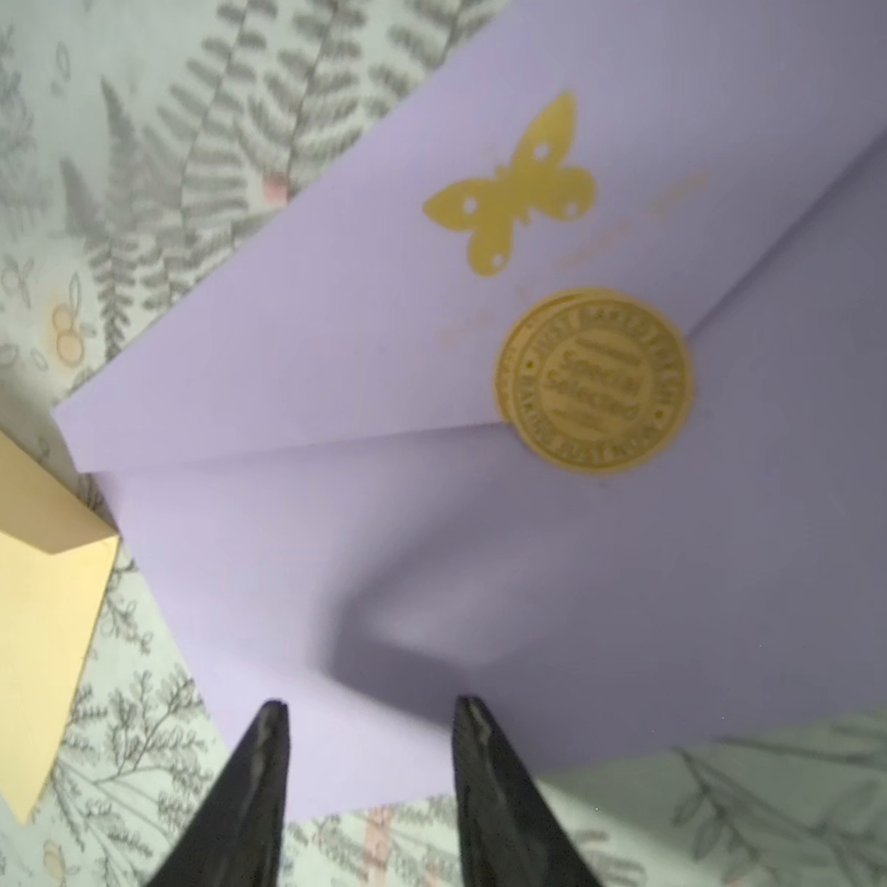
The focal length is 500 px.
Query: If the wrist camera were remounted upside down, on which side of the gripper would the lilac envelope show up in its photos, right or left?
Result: left
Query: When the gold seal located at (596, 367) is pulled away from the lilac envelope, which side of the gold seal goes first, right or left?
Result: left
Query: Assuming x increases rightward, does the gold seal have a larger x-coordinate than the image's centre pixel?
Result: yes
